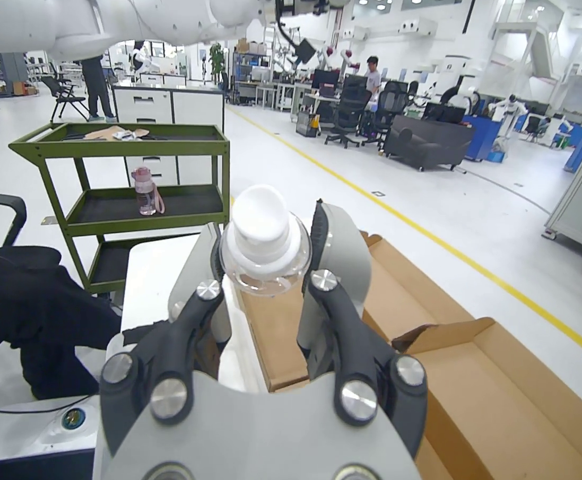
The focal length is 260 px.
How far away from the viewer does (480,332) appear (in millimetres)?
498

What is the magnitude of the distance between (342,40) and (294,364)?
7076mm

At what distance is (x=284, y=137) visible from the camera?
388.0cm

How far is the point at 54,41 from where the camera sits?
0.34 m

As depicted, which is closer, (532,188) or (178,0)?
(178,0)

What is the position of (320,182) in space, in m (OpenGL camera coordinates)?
(0.283, 0.590, -2.572)

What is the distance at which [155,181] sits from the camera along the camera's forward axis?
1.77 meters

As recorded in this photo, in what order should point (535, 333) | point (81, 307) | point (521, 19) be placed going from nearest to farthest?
point (81, 307) < point (535, 333) < point (521, 19)

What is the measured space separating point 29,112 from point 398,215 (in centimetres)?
547.1

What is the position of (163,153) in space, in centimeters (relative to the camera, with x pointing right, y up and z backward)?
(-46.0, 31.0, -85.7)

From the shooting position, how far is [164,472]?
1.83 inches

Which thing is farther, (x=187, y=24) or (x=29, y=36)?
(x=187, y=24)

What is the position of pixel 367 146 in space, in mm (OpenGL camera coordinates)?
(1219, 1506, -4022)

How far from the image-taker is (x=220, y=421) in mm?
55

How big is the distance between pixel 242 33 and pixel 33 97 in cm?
657.5

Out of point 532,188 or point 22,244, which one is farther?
point 532,188

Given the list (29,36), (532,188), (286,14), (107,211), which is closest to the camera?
(29,36)

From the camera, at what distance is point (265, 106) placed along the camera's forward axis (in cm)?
548.6

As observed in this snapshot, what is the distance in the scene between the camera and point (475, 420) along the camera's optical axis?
34.6cm

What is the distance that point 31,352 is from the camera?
54.7 centimetres

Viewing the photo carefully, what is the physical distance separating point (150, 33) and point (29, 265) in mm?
754

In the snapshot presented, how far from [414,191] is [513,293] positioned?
4.572 feet

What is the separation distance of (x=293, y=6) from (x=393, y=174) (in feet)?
9.33
